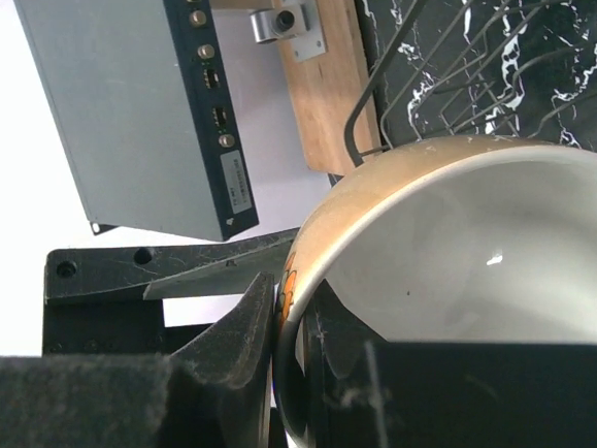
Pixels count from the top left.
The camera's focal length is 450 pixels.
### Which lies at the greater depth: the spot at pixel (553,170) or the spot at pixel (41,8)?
The spot at pixel (41,8) is the farther one.

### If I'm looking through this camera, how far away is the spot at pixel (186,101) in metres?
It's 0.335 metres away.

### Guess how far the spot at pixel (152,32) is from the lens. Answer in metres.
Around 0.334 metres.

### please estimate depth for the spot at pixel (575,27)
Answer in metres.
About 0.298 metres.

